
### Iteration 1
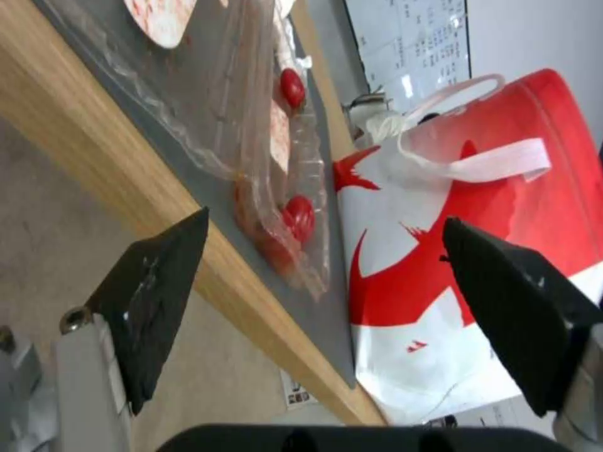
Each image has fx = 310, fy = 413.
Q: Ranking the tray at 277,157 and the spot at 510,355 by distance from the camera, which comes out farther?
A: The tray at 277,157 is the more distant one.
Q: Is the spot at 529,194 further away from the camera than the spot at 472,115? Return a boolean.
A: false
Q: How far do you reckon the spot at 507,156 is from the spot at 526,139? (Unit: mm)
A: Best guess: 22 millimetres.

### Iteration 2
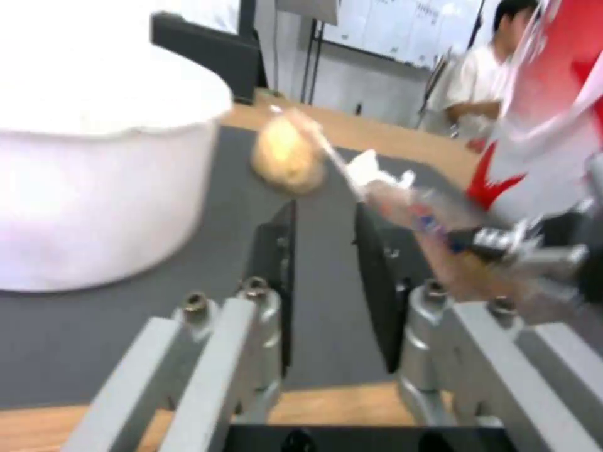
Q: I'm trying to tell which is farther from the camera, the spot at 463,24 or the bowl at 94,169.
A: The spot at 463,24 sits farther back.
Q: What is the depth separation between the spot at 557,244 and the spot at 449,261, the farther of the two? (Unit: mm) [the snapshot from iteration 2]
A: Roughly 76 millimetres.

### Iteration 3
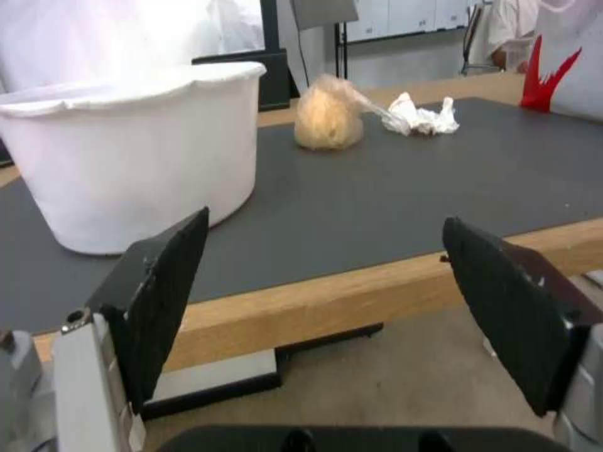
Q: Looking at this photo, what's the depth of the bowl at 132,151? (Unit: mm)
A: Somewhere near 198 millimetres.
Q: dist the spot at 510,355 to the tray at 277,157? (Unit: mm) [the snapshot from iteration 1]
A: Somewhere around 184 millimetres.
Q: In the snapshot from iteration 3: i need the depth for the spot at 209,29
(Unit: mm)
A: That's 728 millimetres.
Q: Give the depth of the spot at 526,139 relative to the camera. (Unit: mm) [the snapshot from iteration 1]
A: Roughly 296 millimetres from the viewpoint.
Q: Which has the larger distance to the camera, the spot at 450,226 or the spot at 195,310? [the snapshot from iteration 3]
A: The spot at 195,310 is the farther one.
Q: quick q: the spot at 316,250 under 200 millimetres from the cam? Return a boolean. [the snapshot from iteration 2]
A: false
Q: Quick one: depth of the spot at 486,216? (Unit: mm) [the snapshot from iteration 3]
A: Depth: 240 millimetres.
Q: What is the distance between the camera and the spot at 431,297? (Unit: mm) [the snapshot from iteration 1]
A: It's 326 millimetres away.
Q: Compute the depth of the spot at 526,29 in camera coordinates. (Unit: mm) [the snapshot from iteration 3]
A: Around 1994 millimetres.
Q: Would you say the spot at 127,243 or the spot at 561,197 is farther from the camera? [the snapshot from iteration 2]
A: It's the spot at 561,197.
